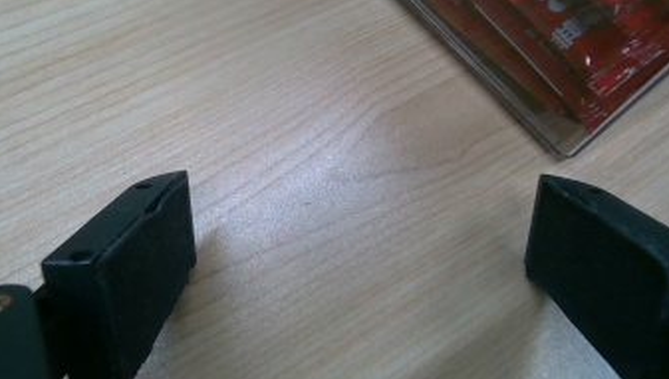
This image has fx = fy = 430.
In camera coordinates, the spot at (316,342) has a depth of 0.121 meters.
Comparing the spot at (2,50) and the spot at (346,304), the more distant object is the spot at (2,50).
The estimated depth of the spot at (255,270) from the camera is 0.126 meters.
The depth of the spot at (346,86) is 0.151 meters.
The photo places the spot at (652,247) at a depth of 0.071 meters.
